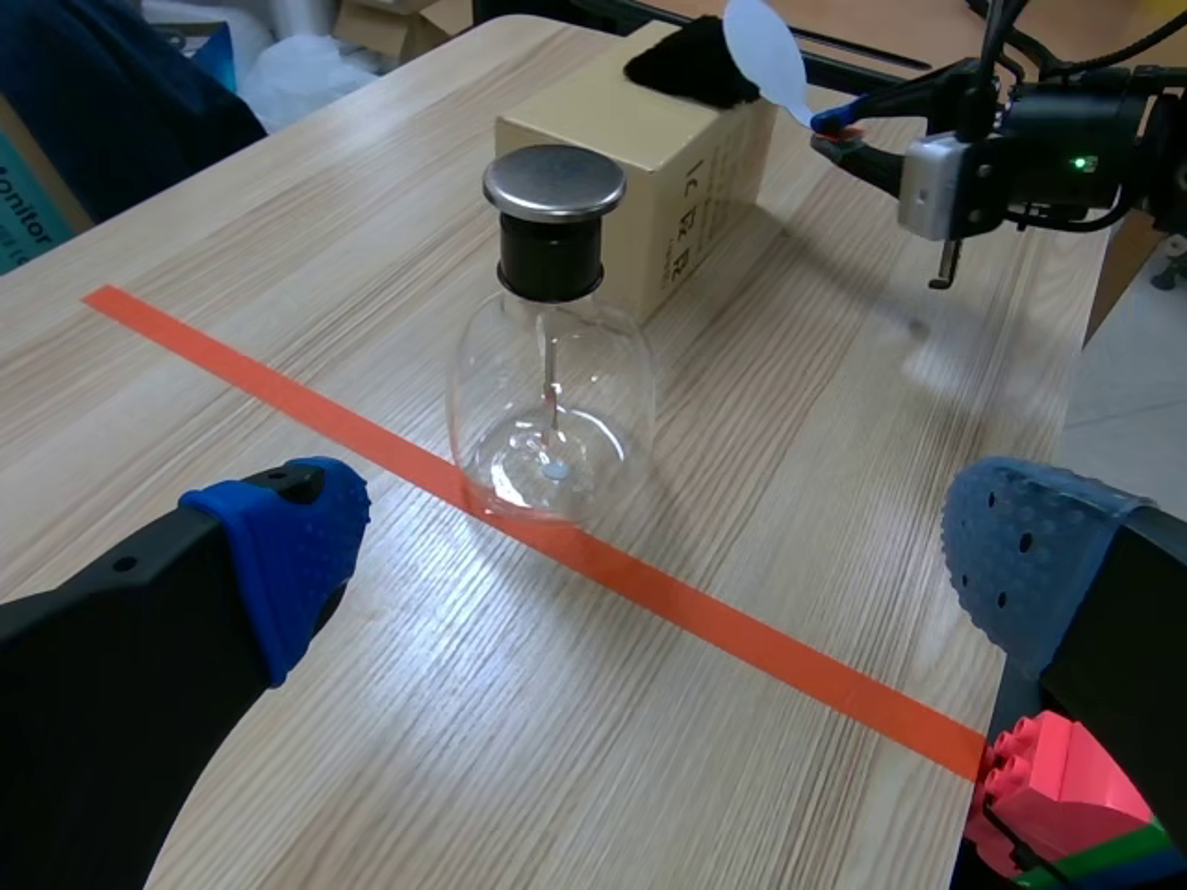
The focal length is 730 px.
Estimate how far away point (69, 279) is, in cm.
44.6
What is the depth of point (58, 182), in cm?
50.8
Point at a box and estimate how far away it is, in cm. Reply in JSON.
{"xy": [694, 158], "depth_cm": 38.6}
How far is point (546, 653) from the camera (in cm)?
30.1
